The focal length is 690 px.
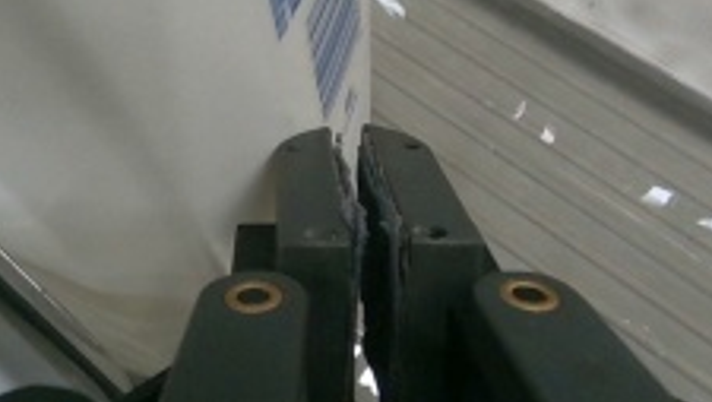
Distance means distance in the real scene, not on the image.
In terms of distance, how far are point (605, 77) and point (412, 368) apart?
13.7 cm

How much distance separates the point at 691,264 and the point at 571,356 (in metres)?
0.125

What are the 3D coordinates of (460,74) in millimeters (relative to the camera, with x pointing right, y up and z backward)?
(28, 35, -190)

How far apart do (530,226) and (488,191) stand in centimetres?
1.3

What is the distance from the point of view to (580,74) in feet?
0.629

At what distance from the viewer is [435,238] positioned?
0.258 feet

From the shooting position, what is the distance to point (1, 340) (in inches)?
6.08

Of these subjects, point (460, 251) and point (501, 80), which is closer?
point (460, 251)

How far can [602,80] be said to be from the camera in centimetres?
19.1

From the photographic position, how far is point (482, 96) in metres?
0.187

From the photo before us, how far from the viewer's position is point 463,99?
186 mm

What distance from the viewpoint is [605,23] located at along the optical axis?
0.193 metres

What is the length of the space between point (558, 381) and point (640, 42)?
0.155m

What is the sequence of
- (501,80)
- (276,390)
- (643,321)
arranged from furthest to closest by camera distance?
(501,80), (643,321), (276,390)

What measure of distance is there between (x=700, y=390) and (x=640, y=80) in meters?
0.080

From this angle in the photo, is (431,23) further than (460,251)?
Yes

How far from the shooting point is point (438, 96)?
18.6cm

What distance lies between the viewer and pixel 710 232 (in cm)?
17.7

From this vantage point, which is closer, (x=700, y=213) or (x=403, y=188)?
(x=403, y=188)

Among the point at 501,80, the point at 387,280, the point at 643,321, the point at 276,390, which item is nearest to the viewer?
the point at 276,390

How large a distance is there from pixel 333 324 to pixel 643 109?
0.140 meters

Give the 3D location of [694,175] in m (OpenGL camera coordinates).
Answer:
(0.085, 0.007, -0.182)

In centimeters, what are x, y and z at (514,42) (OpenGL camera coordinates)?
(4.4, 4.4, -19.5)
